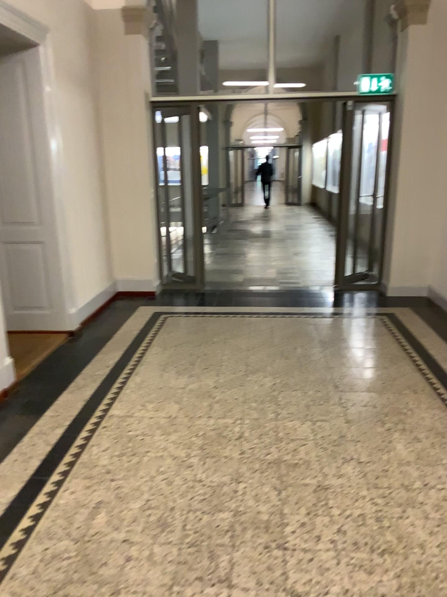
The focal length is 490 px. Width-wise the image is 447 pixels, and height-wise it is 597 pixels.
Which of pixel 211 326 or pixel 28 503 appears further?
pixel 211 326

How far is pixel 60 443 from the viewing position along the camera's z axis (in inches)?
105

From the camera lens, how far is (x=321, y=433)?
2.74m

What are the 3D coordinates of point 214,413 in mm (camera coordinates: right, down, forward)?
(-62, 702, 2990)

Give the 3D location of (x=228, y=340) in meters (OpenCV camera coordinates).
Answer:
(0.03, 0.37, 4.22)

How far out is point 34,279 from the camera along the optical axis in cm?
427

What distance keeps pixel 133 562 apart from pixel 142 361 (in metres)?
2.01

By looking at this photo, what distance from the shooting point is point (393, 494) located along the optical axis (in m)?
2.23

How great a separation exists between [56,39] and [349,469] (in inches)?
157

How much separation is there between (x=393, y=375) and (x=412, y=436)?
2.75 feet

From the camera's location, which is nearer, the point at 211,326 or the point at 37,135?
the point at 37,135

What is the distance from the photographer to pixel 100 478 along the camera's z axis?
2.38m

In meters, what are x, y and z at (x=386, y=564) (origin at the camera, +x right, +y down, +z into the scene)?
(0.61, 1.00, 1.85)

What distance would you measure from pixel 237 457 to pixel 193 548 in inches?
25.5

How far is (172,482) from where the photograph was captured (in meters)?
2.34

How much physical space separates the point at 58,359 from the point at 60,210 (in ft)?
4.14

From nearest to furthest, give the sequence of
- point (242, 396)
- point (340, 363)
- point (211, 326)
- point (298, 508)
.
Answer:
point (298, 508) < point (242, 396) < point (340, 363) < point (211, 326)

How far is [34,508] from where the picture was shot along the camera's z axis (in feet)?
7.12

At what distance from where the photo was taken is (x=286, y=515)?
2.11 m

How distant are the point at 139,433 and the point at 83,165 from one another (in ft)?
10.3

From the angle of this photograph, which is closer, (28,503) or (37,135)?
(28,503)

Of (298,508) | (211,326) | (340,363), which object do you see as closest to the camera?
(298,508)

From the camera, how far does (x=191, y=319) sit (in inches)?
189
